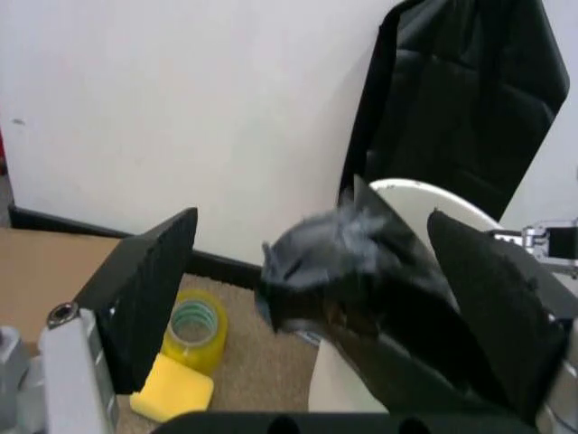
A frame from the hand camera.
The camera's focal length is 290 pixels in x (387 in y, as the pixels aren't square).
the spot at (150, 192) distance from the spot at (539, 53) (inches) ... 27.3
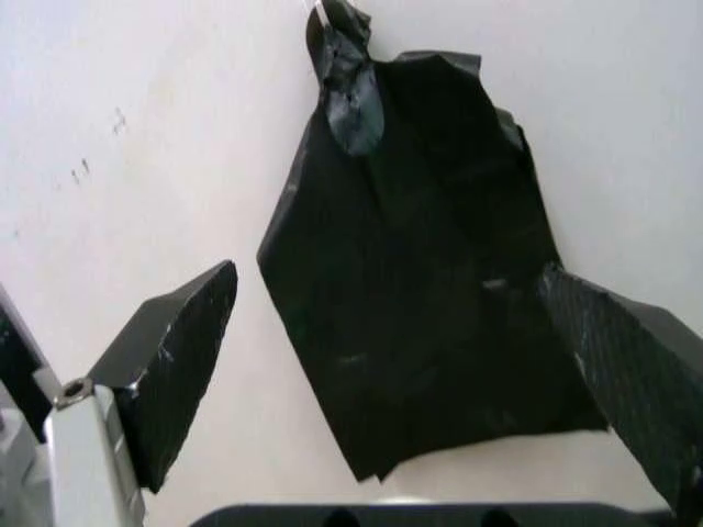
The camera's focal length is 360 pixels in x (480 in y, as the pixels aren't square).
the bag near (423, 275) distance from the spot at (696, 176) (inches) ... 10.9
